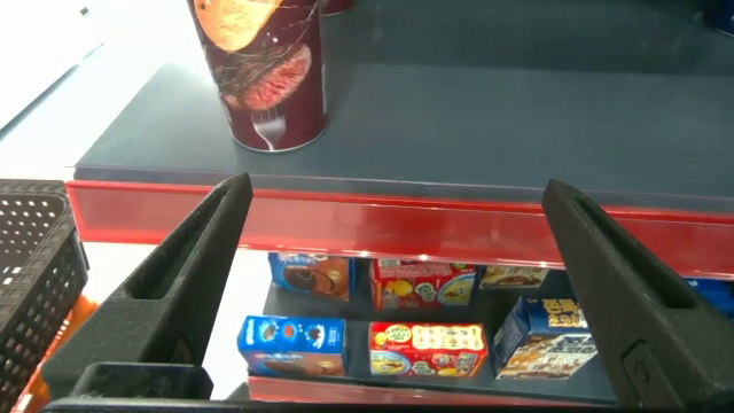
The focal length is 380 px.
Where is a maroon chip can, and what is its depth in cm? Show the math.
Location: (264, 69)
Opposite edges: (213, 76), (322, 72)
Size in the image = √((322 − 213)² + (76 − 72)²) = 109 px
Real size ≈ 5.7 cm
Distance from the camera = focal length × real size / size in the image = 380 × 5.7 / 109 = 19.9 cm
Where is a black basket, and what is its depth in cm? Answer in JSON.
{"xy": [33, 275], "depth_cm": 23.2}
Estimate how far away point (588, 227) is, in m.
0.101
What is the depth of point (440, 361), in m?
0.435
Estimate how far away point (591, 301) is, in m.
0.098
